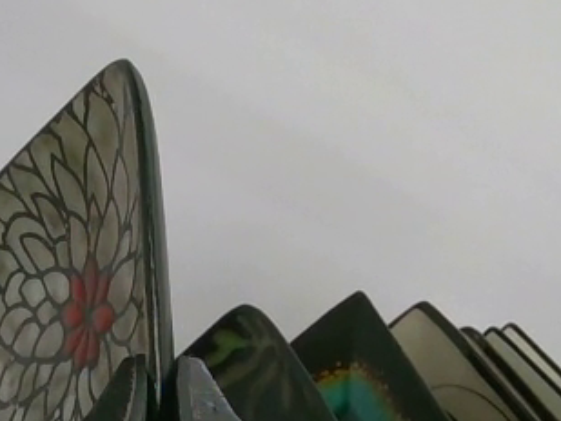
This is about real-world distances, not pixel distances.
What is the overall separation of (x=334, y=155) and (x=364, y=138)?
2.2cm

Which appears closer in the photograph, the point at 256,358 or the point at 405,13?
the point at 256,358

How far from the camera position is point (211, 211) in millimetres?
502

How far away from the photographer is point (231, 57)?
0.46 meters

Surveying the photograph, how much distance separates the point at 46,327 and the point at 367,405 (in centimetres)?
21.4

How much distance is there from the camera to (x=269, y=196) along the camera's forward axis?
0.51m

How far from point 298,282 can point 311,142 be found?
11.0 cm

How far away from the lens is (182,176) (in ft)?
1.59

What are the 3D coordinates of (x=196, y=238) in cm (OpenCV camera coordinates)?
(-6.0, 2.0, 50.8)

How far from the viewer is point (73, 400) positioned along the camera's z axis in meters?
0.17

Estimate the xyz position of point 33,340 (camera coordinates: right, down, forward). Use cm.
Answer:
(-6.6, 3.4, 18.1)

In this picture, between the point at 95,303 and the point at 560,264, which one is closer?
the point at 95,303

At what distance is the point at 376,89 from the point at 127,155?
1.134 feet

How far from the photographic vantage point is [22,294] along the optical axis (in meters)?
0.19

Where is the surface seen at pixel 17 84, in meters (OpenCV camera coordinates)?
(-0.163, -0.079, 0.434)

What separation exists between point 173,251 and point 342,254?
0.413 ft

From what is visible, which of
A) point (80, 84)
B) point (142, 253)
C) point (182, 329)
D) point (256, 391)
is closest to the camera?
point (142, 253)

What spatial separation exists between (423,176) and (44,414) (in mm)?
395

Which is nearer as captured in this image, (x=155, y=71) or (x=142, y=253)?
(x=142, y=253)

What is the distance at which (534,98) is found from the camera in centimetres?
51.7

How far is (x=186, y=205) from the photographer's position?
496 mm

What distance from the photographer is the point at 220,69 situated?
0.46m

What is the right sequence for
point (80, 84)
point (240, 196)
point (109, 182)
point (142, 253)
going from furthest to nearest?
point (240, 196)
point (80, 84)
point (109, 182)
point (142, 253)
